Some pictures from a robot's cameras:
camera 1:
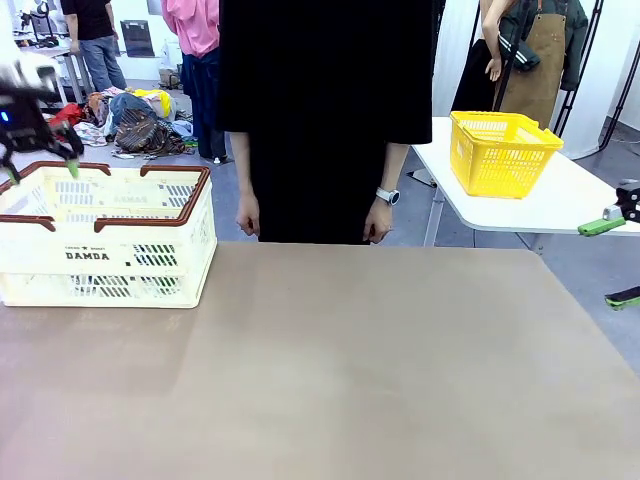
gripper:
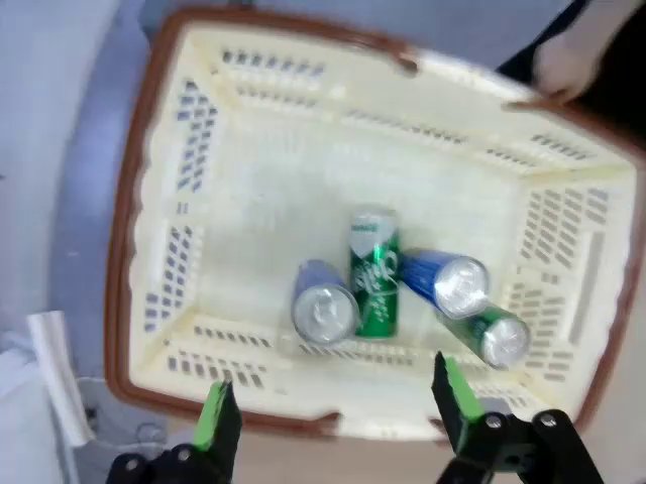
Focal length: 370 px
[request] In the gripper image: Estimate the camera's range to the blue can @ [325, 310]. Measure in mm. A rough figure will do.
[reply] Roughly 270 millimetres.
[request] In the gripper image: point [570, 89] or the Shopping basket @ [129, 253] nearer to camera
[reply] Looks like the Shopping basket @ [129, 253].
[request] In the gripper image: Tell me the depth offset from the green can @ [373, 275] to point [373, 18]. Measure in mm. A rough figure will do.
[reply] 875 millimetres more distance.
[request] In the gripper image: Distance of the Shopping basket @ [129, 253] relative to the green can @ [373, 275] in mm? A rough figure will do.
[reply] Roughly 228 millimetres.
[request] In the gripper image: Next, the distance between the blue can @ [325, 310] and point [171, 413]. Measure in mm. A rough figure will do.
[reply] Best guess: 133 millimetres.
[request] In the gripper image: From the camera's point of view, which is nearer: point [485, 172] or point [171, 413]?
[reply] I'd say point [171, 413].
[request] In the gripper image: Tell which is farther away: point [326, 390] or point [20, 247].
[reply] Point [20, 247], it's more distant.
